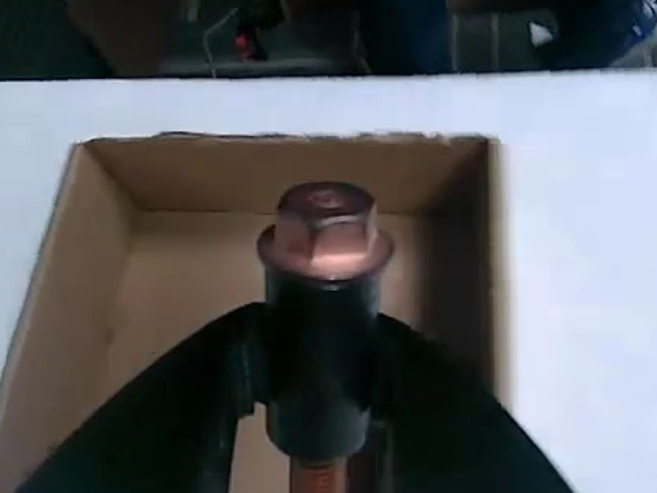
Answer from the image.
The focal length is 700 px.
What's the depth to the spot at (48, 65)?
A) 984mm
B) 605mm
A
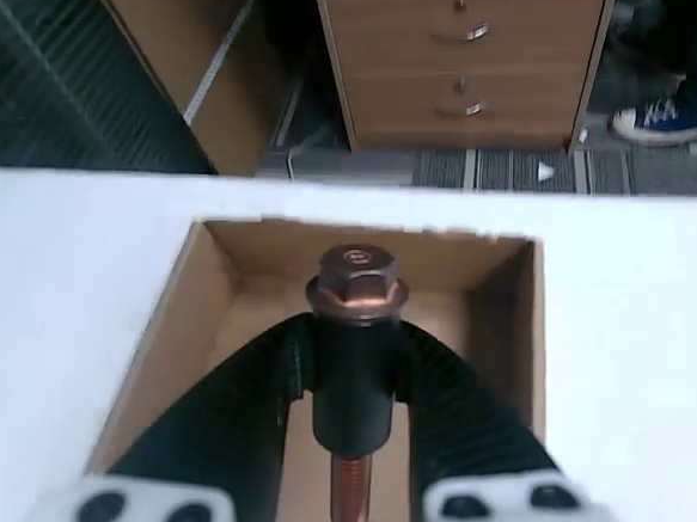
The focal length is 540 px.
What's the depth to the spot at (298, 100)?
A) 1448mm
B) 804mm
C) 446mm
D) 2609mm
A
